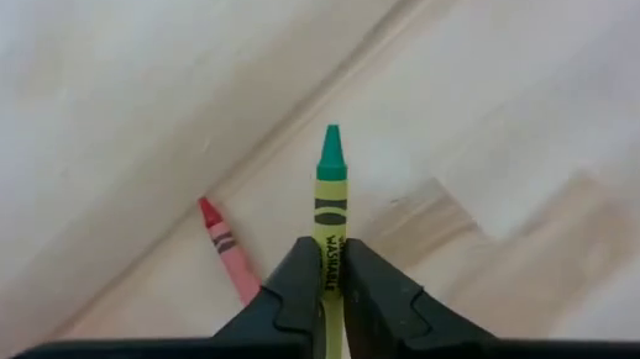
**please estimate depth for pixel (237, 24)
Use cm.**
16.8 centimetres

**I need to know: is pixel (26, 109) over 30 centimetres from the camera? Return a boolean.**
False

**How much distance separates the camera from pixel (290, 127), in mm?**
169 millimetres

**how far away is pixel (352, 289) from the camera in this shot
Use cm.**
8.2 centimetres

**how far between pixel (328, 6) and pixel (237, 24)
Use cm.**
3.9 centimetres

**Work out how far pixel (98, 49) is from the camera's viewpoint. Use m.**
0.166 metres

